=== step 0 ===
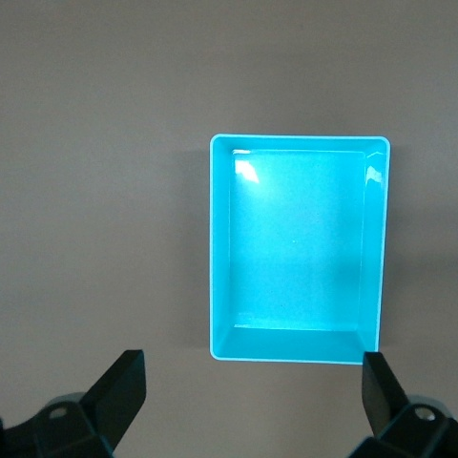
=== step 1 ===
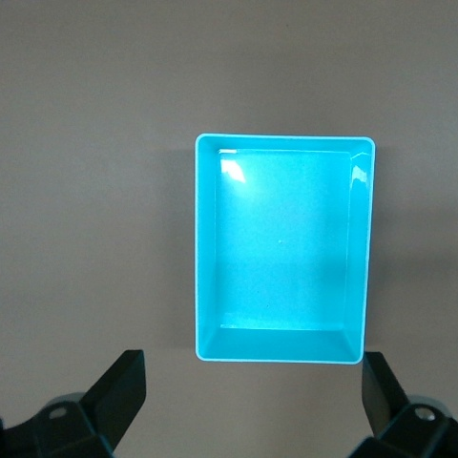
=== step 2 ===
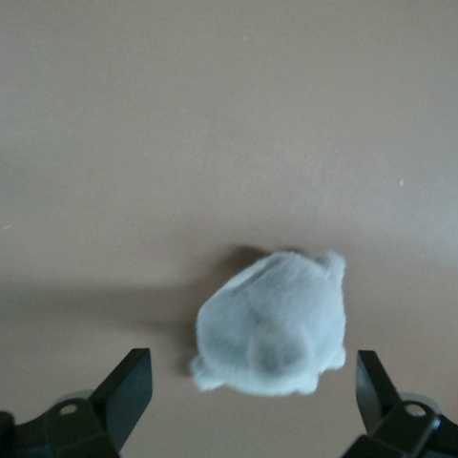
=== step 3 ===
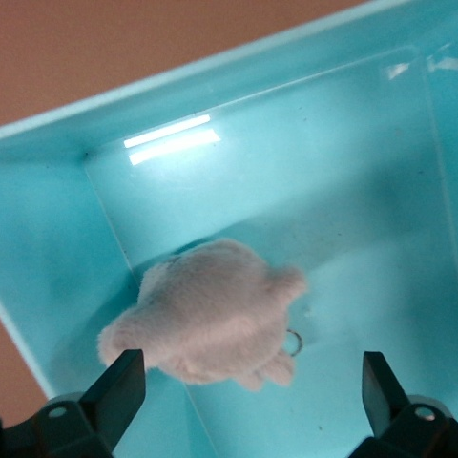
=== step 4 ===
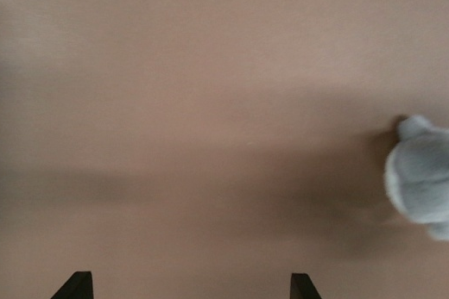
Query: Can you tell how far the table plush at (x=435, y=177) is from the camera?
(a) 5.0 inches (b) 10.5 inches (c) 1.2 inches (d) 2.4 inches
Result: b
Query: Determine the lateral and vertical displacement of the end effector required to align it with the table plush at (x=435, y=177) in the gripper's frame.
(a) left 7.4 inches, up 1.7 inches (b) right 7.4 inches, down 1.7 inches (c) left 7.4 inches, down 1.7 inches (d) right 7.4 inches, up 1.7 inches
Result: d
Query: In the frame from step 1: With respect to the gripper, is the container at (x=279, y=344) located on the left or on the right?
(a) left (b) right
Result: b
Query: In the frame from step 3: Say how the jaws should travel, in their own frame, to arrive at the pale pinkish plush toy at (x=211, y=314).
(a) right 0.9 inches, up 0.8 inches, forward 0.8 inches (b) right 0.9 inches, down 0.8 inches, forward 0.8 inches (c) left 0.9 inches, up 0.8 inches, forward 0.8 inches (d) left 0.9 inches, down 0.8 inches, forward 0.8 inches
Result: c
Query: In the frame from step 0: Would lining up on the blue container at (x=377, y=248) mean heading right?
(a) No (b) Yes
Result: b
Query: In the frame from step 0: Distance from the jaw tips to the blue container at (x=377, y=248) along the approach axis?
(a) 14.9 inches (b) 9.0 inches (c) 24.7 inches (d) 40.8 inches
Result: a
